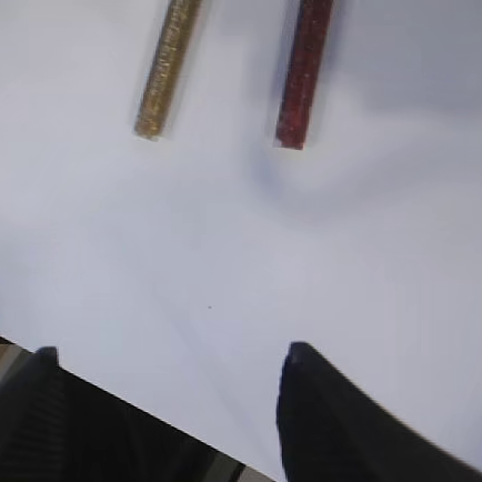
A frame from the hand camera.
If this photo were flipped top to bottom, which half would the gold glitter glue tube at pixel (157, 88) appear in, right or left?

left

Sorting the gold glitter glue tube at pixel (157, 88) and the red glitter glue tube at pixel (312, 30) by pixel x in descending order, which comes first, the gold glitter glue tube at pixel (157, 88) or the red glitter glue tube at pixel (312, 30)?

the red glitter glue tube

